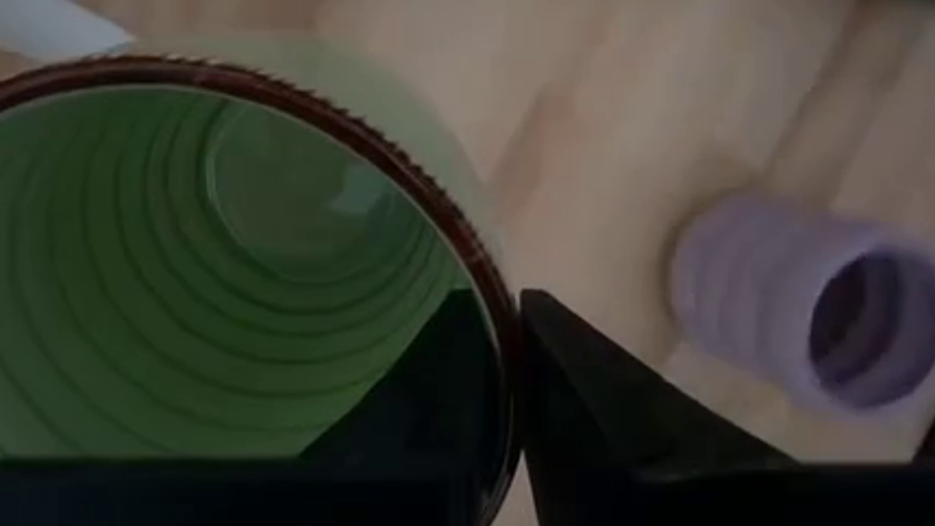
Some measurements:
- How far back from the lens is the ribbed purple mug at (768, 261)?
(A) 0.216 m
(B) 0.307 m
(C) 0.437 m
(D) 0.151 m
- (B)
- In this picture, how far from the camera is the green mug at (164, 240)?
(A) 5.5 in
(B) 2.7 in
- (A)
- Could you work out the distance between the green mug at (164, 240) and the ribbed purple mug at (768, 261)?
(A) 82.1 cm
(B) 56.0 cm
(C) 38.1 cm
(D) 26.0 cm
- (D)
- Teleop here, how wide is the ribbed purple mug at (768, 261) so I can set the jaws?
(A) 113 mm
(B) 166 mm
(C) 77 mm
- (C)
